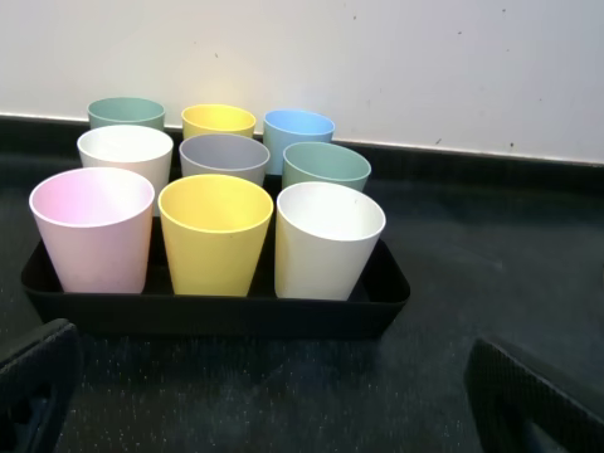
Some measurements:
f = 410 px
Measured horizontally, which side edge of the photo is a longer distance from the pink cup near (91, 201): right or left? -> right
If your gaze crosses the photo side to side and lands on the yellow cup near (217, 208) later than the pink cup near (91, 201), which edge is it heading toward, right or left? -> right
